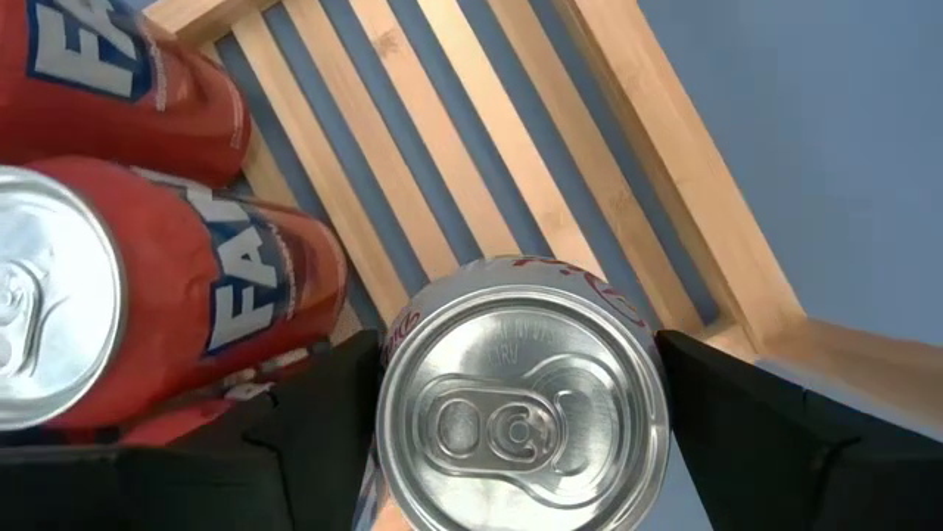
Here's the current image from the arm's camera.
Q: With the camera's rightward direction counted as positive, is the sideways correction the gripper needs to line up with the red can at [171, 280] negative or positive?
(A) negative
(B) positive
A: A
Q: If the robot finishes with the silver can at [522, 418] and moves on to the red can at [171, 280], is its sideways motion in the image to the left or right?
(A) left
(B) right
A: A
Q: Cutting away the image from the top down, is the red can at [171, 280] gone before the silver can at [522, 418]?
(A) no
(B) yes
A: B
